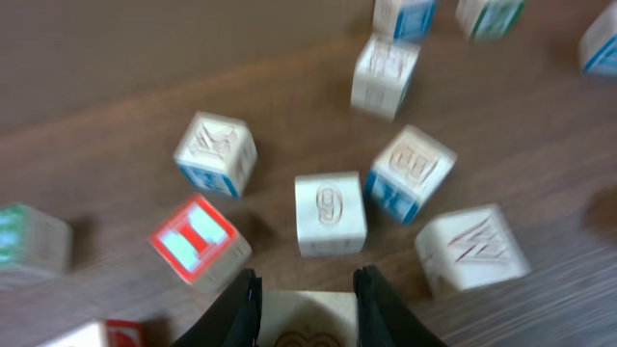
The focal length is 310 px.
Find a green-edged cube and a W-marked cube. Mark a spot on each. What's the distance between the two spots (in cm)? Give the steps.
Green-edged cube: pixel (487, 17), depth ≈ 22.1 cm
W-marked cube: pixel (469, 254), depth ≈ 13.0 cm
Gap across the image ≈ 15.7 cm
Depth gap = 22.1 − 13.0 = 9.1 cm
Distance = √(gap across the image² + depth gap²) = √(15.7² + 9.1²) = 18.1 cm
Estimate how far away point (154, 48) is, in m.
0.207
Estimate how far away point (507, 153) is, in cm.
18.6
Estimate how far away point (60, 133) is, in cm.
21.1
